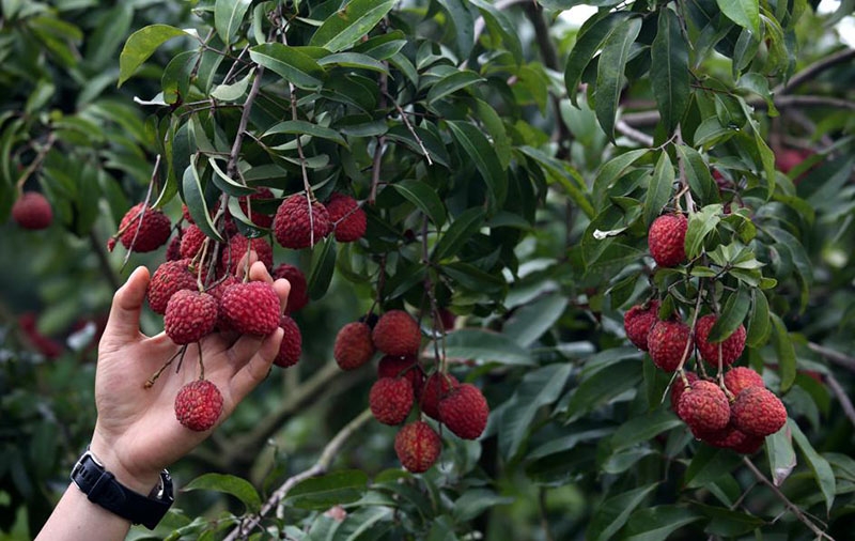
estimated 3D distance, the spot at (177, 123) to the spot at (121, 367) = 16.0 cm
depth of the black wristwatch = 89.9 cm
estimated depth of the ripe red fruit at (251, 308) = 79.5 cm
